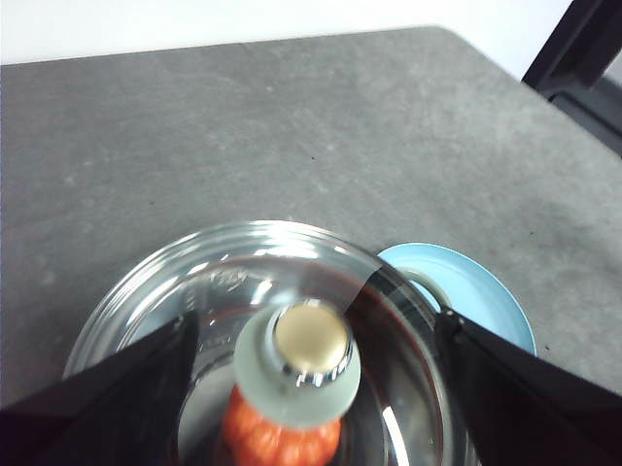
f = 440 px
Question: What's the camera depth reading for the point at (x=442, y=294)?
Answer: 37.6 cm, roughly.

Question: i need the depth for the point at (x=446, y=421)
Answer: 29.8 cm from the camera.

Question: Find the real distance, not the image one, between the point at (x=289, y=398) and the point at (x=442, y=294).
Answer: Straight line: 19.5 cm.

